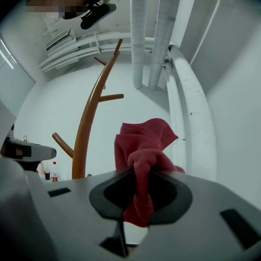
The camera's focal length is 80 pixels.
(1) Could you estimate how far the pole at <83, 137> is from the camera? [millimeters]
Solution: Maybe 172 millimeters.
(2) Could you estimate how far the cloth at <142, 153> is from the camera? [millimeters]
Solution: 97 millimeters or so.
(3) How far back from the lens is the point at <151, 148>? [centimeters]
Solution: Somewhere near 10.2 centimeters.
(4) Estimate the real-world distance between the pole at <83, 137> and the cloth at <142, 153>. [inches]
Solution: Estimated: 5.8 inches.
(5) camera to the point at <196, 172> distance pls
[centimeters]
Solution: I'd say 16.3 centimeters.
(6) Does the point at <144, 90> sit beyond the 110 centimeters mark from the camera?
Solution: no
